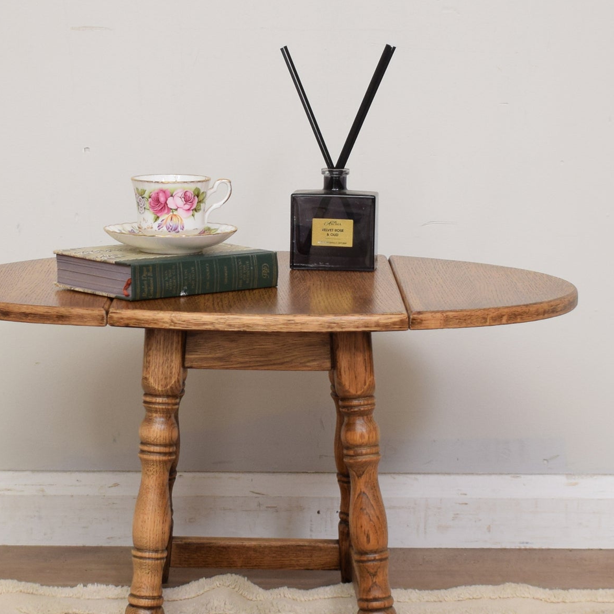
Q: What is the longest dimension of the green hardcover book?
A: 0.22 meters
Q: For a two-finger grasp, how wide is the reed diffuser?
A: 0.09 meters
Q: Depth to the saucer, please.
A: 1.40 meters
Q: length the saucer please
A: 0.13 meters
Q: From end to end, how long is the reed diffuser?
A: 0.26 meters
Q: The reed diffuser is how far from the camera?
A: 1.52 meters
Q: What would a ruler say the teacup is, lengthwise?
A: 0.10 meters
